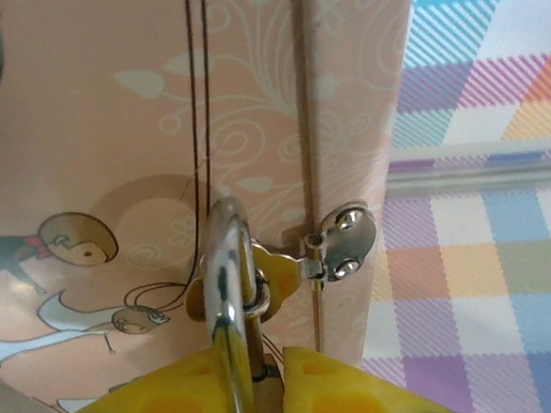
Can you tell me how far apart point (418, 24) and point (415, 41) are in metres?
0.03

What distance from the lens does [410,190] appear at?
0.76 m

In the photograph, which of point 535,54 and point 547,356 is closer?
point 535,54

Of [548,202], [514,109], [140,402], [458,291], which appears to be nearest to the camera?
[140,402]

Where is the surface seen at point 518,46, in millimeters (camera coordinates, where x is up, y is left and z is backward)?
(192, -292, -520)

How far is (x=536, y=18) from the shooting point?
1.598 ft

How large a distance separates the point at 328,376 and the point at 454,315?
2.164 feet

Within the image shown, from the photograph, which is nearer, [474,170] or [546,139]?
[546,139]

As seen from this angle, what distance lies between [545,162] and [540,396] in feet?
1.24

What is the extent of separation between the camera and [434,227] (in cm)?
73.2

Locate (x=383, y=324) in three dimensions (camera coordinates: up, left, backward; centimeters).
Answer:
(-18.6, -17.0, -66.6)

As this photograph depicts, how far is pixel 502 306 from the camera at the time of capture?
662mm

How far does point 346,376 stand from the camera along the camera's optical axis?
0.08 m

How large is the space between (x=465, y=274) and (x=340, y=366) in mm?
682

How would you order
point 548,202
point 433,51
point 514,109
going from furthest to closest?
point 548,202 → point 514,109 → point 433,51

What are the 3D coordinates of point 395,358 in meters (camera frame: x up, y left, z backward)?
(-0.231, -0.181, -0.640)

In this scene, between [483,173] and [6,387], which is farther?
[483,173]

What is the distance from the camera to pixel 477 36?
1.661 feet

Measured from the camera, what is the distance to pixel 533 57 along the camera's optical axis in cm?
53.7

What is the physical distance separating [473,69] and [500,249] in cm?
31.2

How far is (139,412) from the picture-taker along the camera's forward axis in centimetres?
6.4

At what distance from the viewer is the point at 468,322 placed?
0.66 meters

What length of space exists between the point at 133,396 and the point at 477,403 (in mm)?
667
